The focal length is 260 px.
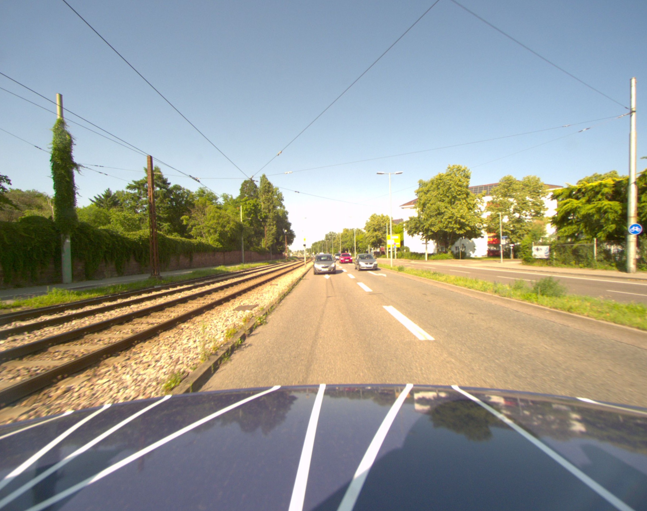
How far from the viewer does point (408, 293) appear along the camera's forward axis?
32.2ft

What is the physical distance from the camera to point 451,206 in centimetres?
3798

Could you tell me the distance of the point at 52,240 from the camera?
44.5 feet

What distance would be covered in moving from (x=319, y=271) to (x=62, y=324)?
46.8ft

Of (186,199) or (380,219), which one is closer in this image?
(186,199)

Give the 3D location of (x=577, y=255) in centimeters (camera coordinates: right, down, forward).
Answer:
(1891, 2, 1918)

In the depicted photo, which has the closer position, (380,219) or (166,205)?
(166,205)

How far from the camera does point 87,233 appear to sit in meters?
15.4

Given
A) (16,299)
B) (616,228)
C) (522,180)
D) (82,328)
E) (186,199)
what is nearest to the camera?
(82,328)

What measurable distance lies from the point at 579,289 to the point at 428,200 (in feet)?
112

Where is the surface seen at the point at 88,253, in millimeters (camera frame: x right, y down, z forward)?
(-14362, -106, 15749)

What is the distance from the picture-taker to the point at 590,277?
1439cm

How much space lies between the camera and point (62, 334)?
19.0 feet

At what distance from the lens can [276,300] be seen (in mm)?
9230

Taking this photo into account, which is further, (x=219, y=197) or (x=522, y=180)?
(x=219, y=197)

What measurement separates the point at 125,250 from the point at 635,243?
3452cm

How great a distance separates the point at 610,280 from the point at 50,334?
2167 centimetres

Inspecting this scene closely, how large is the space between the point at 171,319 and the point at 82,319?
226 cm

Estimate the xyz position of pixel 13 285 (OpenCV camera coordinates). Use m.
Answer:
(-14.54, 1.41, 12.08)

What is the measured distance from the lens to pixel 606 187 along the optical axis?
16.0m

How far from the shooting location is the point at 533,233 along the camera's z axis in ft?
84.3

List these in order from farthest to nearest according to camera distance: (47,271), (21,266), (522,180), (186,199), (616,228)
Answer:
(186,199) > (522,180) > (616,228) > (47,271) > (21,266)

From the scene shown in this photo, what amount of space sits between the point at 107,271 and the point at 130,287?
6805 millimetres
